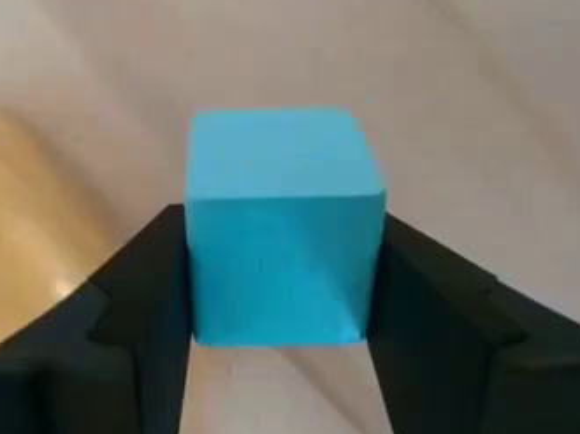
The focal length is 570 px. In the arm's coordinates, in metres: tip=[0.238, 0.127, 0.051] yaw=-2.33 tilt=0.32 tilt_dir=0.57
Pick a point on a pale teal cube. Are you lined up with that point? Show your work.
Pale teal cube: pixel (285, 227)
Where the gripper would land: (277, 231)
Offset right in the image ≈ 0.006 m
Offset up in the image ≈ 0.013 m
Image right, in the arm's axes = (cos(yaw), sin(yaw)) = (cos(-2.33), sin(-2.33)) = (-0.688, -0.725)
Image up, in the arm's axes = (-sin(yaw), cos(yaw)) = (0.725, -0.688)
Move = offset right × image right + offset up × image up = 0.006 × (-0.688, -0.725) + 0.013 × (0.725, -0.688) = (0.005, -0.013) m
Target = tip + move = (0.238, 0.127) + (0.005, -0.013) = (0.243, 0.114) m
Distance to move = √(0.005² + (-0.013)²) = 0.014 m
Lined up (within 0.02 m)? 0.014 < 0.02, so yes
